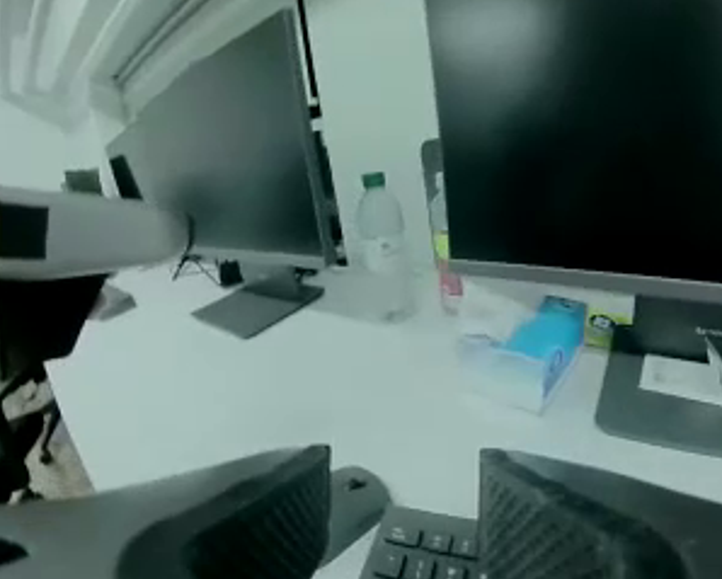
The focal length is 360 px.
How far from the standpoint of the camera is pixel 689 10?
15.5 centimetres

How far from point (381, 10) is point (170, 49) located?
4.139 ft

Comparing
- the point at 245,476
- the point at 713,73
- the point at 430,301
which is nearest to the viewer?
the point at 245,476

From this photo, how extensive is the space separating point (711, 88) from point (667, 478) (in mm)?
295

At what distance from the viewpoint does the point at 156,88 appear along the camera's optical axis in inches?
66.37

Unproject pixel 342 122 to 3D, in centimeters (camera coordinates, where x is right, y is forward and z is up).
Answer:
(-5.9, 99.2, 47.6)

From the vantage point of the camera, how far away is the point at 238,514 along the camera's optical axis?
6.5cm

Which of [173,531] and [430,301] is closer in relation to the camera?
[173,531]

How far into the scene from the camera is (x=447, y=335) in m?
0.478

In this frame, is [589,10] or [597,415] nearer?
[589,10]

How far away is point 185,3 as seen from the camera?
1230mm

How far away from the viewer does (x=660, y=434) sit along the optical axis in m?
0.236

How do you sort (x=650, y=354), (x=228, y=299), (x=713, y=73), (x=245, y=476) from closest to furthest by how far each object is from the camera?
(x=245, y=476) < (x=713, y=73) < (x=650, y=354) < (x=228, y=299)

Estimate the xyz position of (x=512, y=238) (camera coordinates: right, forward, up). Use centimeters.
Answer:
(13.9, 31.6, 4.7)

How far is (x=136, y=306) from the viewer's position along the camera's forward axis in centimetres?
85.5

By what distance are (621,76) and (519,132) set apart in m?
0.094

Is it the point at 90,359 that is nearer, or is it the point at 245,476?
the point at 245,476

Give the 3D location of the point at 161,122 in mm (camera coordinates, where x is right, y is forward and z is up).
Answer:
(-394, 640, 317)

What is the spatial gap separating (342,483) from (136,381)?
412mm

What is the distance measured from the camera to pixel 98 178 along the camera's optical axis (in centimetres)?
169.0

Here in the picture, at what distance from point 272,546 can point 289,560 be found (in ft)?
0.034

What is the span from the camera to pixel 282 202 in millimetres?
472

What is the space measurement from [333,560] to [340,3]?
114.5cm
